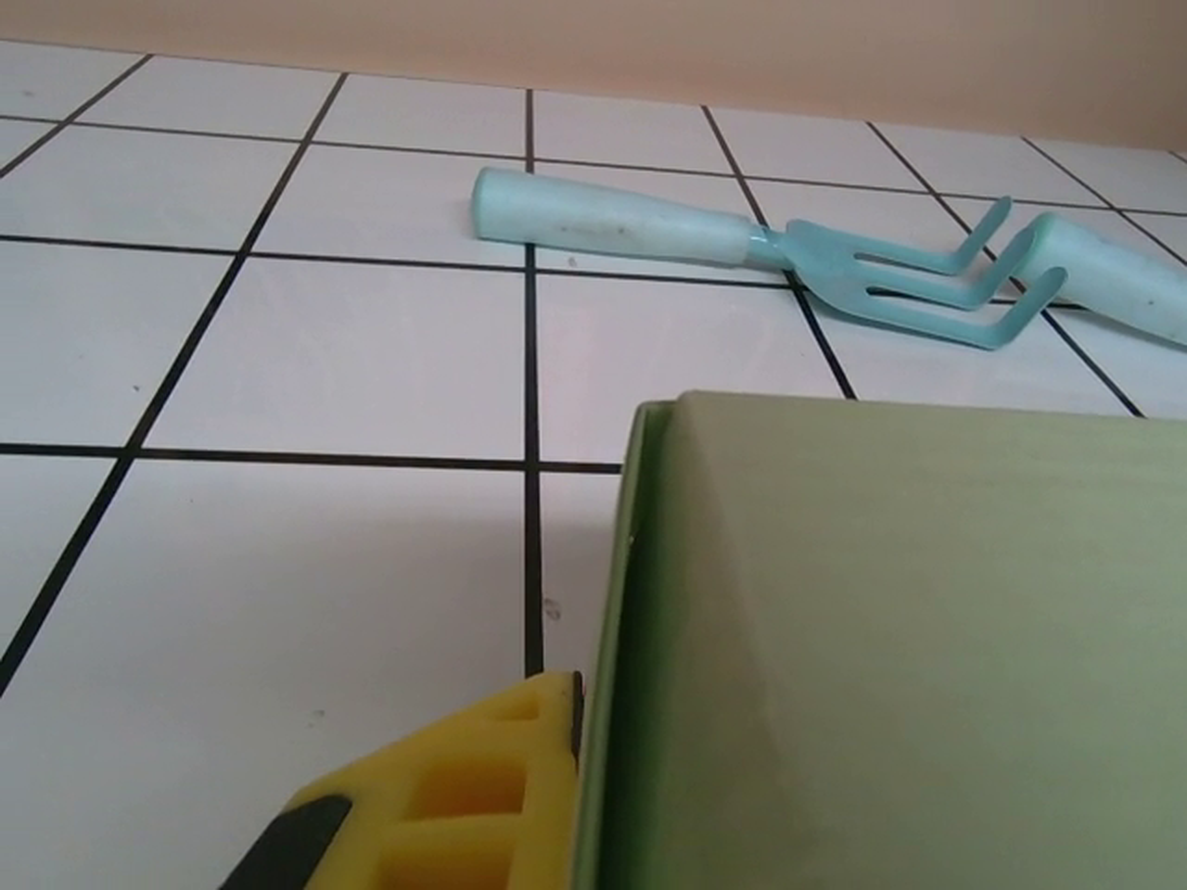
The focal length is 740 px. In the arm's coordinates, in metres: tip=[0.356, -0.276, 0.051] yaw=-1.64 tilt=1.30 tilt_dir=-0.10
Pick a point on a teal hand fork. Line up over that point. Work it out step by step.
Teal hand fork: pixel (522, 208)
Spot straight below the gripper: (562, 852)
Gap right in the image ≈ -0.024 m
Gap up in the image ≈ 0.206 m
Image right, in the arm's axes = (cos(yaw), sin(yaw)) = (cos(-1.64), sin(-1.64)) = (-0.069, -0.998)
Image up, in the arm's axes = (-sin(yaw), cos(yaw)) = (0.998, -0.069)
Move = gap right × image right + gap up × image up = -0.024 × (-0.069, -0.998) + 0.206 × (0.998, -0.069) = (0.207, 0.010) m
New position = tip + move = (0.356, -0.276) + (0.207, 0.010) = (0.563, -0.266) m
Length of the move = √(0.207² + 0.010²) = 0.207 m
Already lined up (within 0.02 m)? 0.207 ≥ 0.02, so no
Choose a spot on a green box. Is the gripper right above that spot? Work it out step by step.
Green box: pixel (893, 662)
Spot straight below the gripper: (562, 852)
Gap right in the image ≈ 0.023 m
Gap up in the image ≈ -0.010 m, ignoring height (the point only appears above the landing spot because of the viewpoint)
Image right, in the arm's axes = (cos(yaw), sin(yaw)) = (cos(-1.64), sin(-1.64)) = (-0.069, -0.998)
Image up, in the arm's axes = (-sin(yaw), cos(yaw)) = (0.998, -0.069)
Move = gap right × image right + gap up × image up = 0.023 × (-0.069, -0.998) + (-0.010) × (0.998, -0.069) = (-0.012, -0.022) m
New position = tip + move = (0.356, -0.276) + (-0.012, -0.022) = (0.344, -0.298) m
Length of the move = √((-0.012)² + (-0.022)²) = 0.025 m
Lined up (within 0.02 m)? 0.025 ≥ 0.02, so no
